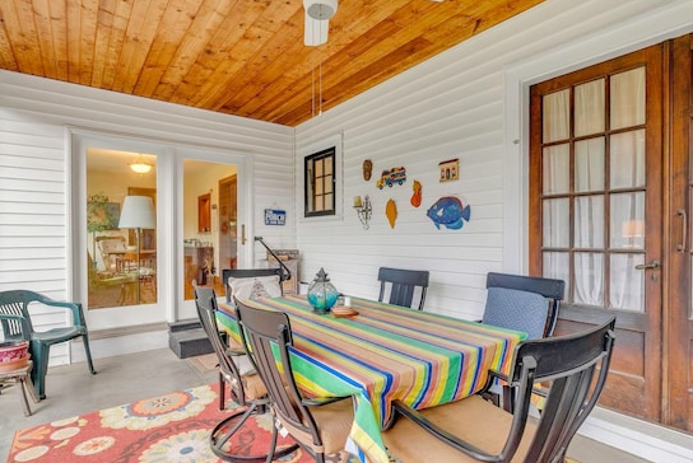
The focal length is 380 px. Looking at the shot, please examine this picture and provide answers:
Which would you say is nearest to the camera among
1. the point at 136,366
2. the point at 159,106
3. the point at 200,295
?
the point at 200,295

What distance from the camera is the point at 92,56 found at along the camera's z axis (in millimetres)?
3556

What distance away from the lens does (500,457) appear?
1.12 meters

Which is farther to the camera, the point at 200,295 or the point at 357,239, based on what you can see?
the point at 357,239

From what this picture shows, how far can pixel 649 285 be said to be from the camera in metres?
2.25

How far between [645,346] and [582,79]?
1.79 meters

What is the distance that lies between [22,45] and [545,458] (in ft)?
15.2

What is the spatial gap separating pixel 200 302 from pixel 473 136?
2.43m

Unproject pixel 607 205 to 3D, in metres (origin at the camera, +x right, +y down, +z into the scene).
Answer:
(1.71, -0.17, 2.45)

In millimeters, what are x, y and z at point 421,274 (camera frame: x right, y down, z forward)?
(662, 379, 3339)

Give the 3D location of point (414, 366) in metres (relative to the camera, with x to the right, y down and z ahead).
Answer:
(0.27, 0.54, 1.48)

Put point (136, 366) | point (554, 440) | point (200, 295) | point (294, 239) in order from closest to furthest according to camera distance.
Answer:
point (554, 440) → point (200, 295) → point (136, 366) → point (294, 239)

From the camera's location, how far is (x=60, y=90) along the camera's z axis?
4.12m

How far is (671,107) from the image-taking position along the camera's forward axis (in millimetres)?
2187

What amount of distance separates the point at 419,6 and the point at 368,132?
1.66m

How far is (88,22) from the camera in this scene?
301 centimetres

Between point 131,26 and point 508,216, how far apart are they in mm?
3260

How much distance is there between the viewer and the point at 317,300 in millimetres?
2493

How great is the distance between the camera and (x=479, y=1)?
270 cm

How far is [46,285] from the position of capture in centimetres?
397

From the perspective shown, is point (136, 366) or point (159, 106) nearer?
point (136, 366)

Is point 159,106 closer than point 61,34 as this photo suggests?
No

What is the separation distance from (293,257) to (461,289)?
2747 mm
